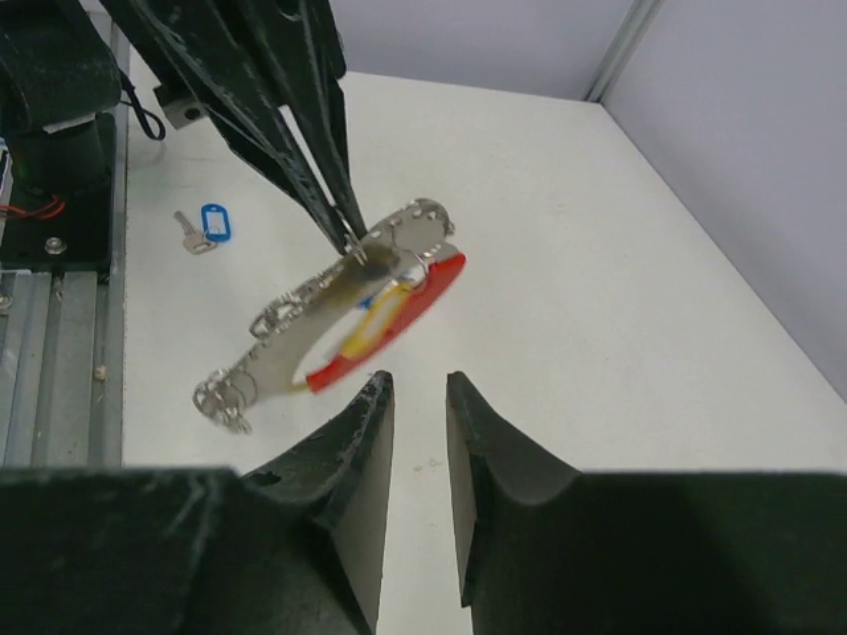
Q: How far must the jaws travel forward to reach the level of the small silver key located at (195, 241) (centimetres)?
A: 24.9
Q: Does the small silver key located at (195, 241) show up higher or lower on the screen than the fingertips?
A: Higher
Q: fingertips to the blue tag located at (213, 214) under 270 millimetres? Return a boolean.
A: False
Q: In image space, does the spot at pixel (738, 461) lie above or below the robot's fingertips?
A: Below
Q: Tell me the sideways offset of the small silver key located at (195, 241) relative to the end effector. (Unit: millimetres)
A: 196 left
